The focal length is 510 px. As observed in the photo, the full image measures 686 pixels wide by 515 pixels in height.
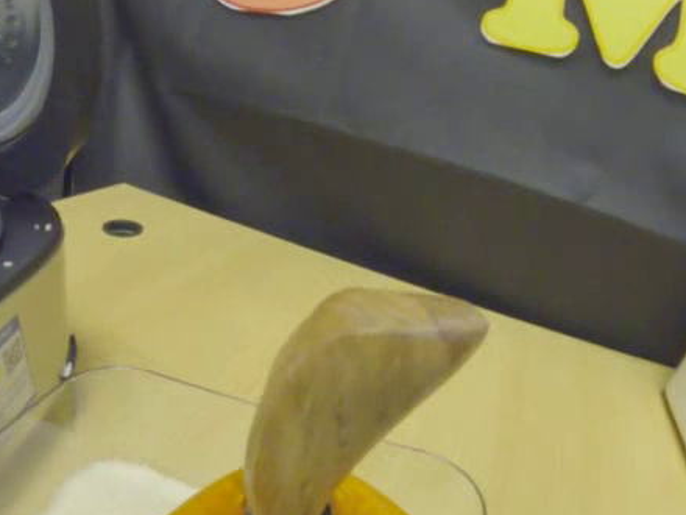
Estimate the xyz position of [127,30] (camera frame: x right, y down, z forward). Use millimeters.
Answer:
(-392, -497, 825)

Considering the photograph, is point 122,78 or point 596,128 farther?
point 122,78

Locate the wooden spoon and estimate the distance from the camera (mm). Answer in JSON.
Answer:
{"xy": [351, 389], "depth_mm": 89}

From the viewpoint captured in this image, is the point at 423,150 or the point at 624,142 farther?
the point at 423,150

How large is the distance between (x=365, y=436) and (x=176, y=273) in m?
0.52

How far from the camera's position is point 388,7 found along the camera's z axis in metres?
0.60

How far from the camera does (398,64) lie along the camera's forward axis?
0.61m

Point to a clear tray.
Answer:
[429, 459]

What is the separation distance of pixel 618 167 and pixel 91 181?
3.100ft

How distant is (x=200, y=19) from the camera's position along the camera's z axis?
744mm

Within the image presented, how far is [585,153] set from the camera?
1.703ft

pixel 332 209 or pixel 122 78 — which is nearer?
pixel 332 209

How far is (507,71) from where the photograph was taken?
21.41 inches

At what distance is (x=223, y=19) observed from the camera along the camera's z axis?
72.4 centimetres

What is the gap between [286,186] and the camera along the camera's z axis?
736 mm

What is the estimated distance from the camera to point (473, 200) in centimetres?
60.5

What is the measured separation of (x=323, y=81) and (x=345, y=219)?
21.7 centimetres

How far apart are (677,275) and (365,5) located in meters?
0.54

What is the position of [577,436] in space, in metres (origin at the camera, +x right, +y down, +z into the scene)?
(0.219, 0.178, 0.407)
